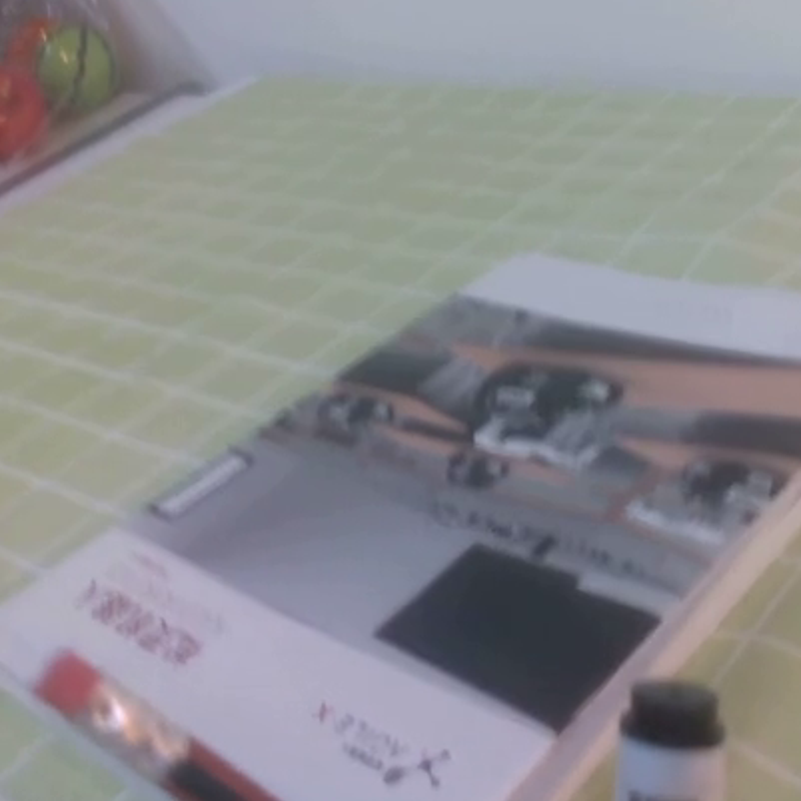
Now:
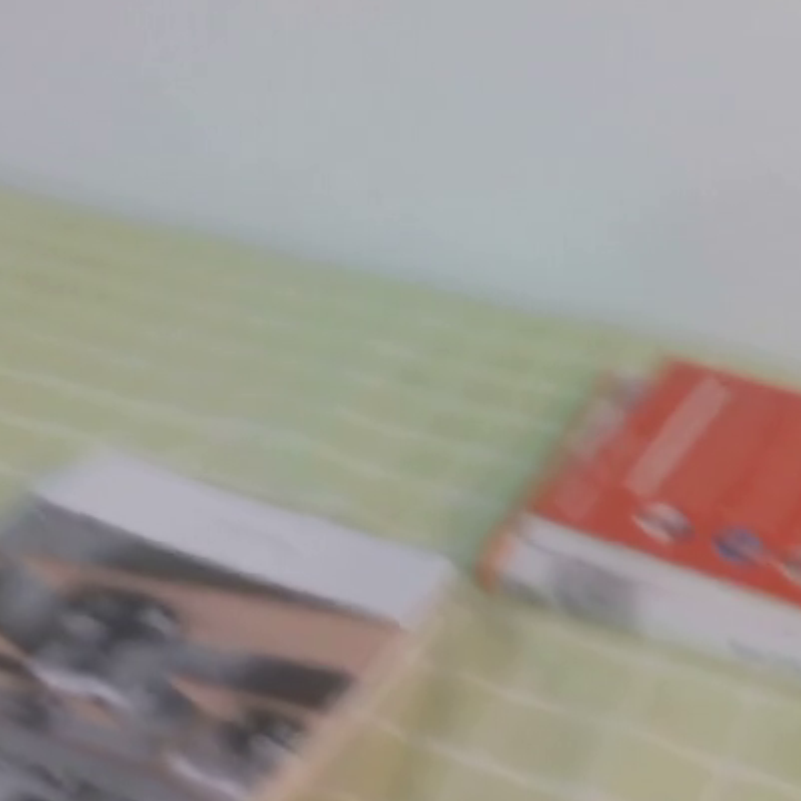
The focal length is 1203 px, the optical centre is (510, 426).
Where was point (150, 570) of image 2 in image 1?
[584, 349]
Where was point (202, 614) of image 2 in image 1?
[649, 382]
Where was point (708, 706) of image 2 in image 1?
out of view
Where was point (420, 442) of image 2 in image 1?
out of view
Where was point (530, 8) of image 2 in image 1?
out of view
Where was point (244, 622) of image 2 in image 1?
[695, 385]
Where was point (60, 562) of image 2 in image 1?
[489, 348]
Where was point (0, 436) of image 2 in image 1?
[418, 269]
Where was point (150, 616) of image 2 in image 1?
[592, 387]
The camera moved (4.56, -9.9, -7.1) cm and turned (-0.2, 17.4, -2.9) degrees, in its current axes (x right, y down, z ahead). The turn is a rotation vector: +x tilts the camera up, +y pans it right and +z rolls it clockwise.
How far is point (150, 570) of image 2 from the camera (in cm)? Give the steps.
Same point in image 1: (584, 349)
Lens distortion: small
Corrected for the turn = (584, 349) rotated by (0.2, -17.4, 2.9) degrees = (217, 337)
Parallax in y = 337 - 570 = -233 px
Pixels from centre = 337 - 426 = -89 px
Depth = (focal length * move down - pixels from centre * move ahead) / parallax = (1203 * (-9.9) - (-89) * (-7.1)) / (-233) = (-11909.7 - 631.9) / (-233) = -12541.6 / (-233) = 53.8 cm
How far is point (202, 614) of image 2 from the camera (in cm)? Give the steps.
Same point in image 1: (649, 382)
Lens distortion: small
Corrected for the turn = (649, 382) rotated by (0.2, -17.4, 2.9) degrees = (283, 375)
Parallax in y = 375 - 614 = -239 px
Pixels from centre = 375 - 426 = -51 px
Depth = (focal length * move down - pixels from centre * move ahead) / parallax = (1203 * (-9.9) - (-51) * (-7.1)) / (-239) = (-11909.7 - 362.1) / (-239) = -12271.8 / (-239) = 51.3 cm
